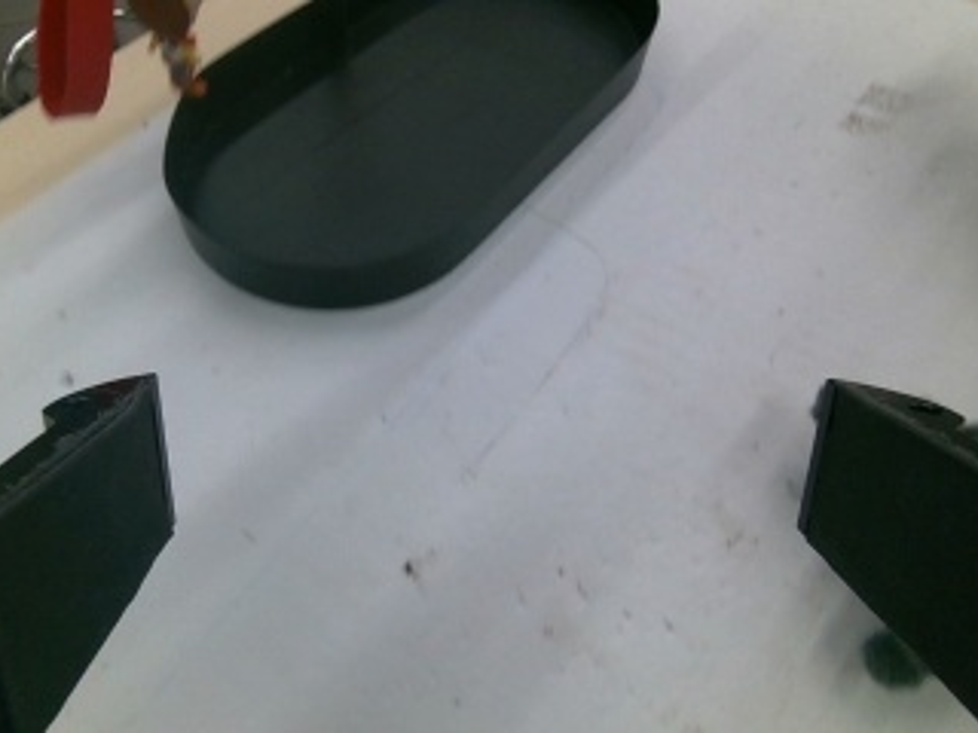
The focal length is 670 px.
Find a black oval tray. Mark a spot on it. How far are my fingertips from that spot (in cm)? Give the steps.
Where the fingertips would meet: pixel (475, 410), depth ≈ 11.4 cm
Black oval tray: pixel (392, 114), depth ≈ 34.6 cm
Forward = object depth - fingertip depth = 34.6 - 11.4 = 23.2 cm
Right of the fingertips ≈ -2.3 cm
Down from the fingertips ≈ -13.9 cm
Total distance = sqrt(forward^2 + right^2 + down^2) = sqrt(23.2^2 + (-2.3)^2 + (-13.9)^2) = 27.1 cm
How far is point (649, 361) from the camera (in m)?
0.274
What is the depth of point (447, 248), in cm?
27.8
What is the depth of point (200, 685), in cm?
20.9
